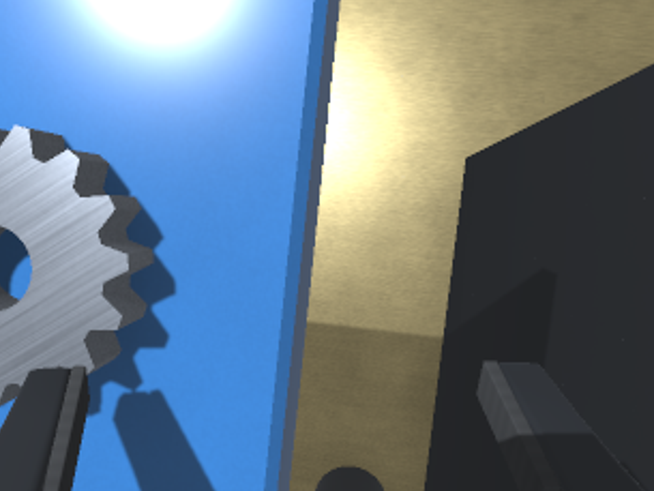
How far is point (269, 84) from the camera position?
0.123 m

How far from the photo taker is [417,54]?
93.9cm

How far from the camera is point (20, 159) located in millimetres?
113

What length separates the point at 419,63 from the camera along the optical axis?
0.939 meters

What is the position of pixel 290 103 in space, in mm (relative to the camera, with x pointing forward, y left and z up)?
(123, 6, 22)

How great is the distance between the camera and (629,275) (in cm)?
30.2

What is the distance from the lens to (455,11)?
934 millimetres

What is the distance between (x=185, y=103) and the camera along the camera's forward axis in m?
0.124

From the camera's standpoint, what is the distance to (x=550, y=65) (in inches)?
36.65

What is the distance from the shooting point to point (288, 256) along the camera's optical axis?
0.408 feet
